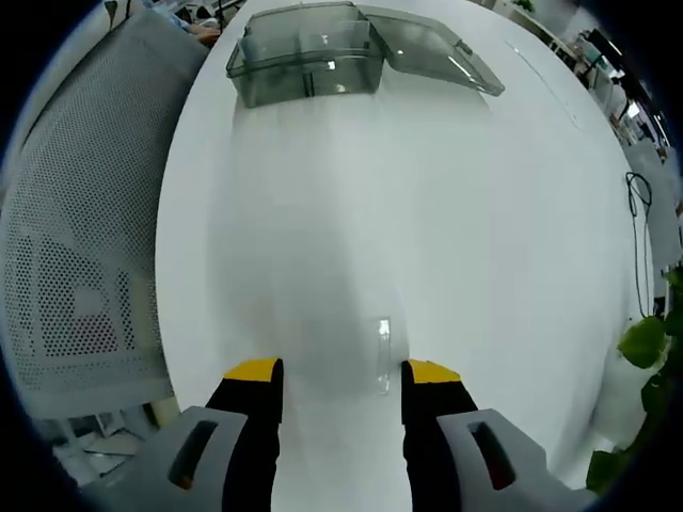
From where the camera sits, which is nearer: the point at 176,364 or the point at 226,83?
the point at 176,364

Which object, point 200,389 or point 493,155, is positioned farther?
point 493,155

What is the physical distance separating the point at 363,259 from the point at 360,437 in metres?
0.115

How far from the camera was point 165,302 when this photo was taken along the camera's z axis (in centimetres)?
12.3

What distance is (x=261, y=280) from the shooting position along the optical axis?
0.126m

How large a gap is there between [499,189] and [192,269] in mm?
229

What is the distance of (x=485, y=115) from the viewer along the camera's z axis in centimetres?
14.9

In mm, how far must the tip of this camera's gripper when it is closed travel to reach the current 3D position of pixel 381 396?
29

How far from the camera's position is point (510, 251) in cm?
13.0

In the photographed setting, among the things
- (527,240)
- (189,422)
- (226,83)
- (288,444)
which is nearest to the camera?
(189,422)

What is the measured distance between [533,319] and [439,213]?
11.3 centimetres

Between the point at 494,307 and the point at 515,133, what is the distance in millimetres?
174

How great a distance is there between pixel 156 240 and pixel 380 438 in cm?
21.3

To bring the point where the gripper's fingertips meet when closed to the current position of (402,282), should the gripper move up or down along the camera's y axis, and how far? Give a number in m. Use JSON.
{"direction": "up", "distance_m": 0.050}

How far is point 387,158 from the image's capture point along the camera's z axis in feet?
0.453

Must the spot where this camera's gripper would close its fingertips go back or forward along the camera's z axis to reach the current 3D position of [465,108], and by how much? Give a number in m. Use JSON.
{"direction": "forward", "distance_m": 0.023}

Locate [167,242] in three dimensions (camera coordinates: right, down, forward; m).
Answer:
(-0.128, -0.014, 0.129)

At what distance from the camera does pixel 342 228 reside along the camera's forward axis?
13.1cm

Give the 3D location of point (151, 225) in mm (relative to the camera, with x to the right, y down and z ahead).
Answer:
(-154, -29, 132)

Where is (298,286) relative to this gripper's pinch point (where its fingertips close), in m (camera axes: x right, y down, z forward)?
(-0.029, -0.048, 0.000)

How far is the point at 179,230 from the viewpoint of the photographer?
130 millimetres

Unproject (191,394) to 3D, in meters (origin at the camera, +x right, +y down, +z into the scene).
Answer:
(-0.107, 0.095, 0.114)

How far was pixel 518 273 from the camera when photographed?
12.8cm

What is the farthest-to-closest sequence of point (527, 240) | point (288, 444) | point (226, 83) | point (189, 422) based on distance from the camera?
1. point (226, 83)
2. point (527, 240)
3. point (288, 444)
4. point (189, 422)

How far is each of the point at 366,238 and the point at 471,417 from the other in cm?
10.5

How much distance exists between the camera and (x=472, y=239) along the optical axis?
131 mm

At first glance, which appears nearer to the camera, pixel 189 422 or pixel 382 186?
pixel 189 422
